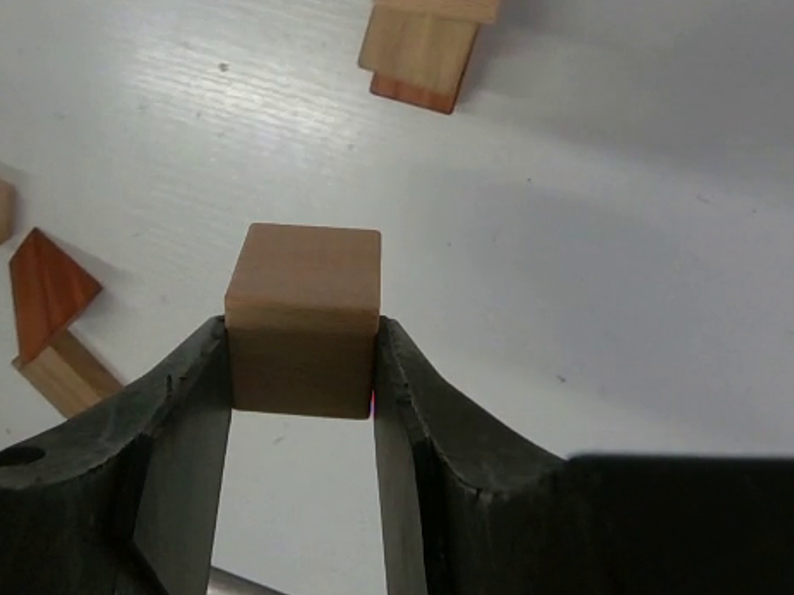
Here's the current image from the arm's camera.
the tan cube span across: 2.9 centimeters
